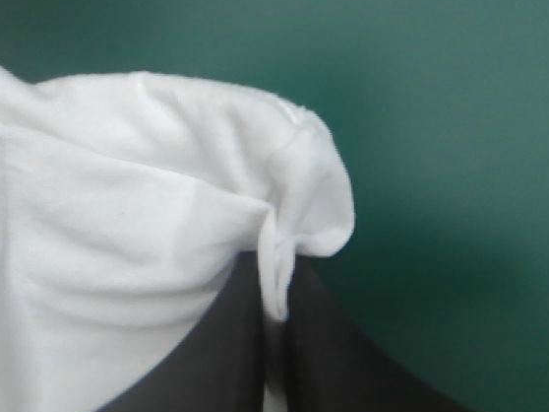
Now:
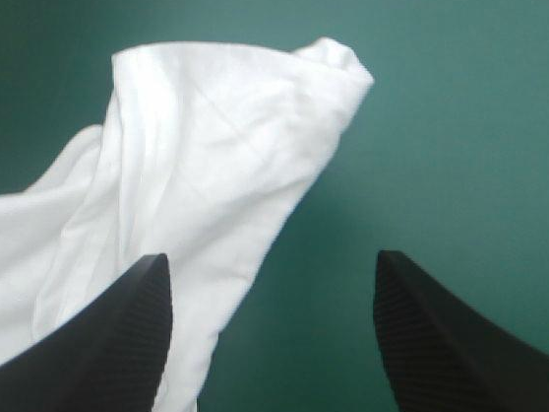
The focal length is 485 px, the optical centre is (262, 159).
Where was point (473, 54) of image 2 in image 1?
out of view
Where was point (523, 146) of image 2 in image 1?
out of view
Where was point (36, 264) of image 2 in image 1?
out of view
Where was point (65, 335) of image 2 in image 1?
on the gripper
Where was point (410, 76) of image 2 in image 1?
out of view
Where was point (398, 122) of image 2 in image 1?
out of view
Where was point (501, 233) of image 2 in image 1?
out of view
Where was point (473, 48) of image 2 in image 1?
out of view
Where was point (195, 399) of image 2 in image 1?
out of view
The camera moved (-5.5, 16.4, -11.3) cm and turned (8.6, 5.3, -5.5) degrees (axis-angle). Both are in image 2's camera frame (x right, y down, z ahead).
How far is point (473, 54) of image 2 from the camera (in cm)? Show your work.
Same point in image 1: out of view, so can't triangulate
Depth by eye ≈ 22.0 cm
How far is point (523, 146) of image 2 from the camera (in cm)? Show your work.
Same point in image 1: out of view, so can't triangulate
Depth by eye ≈ 22.0 cm
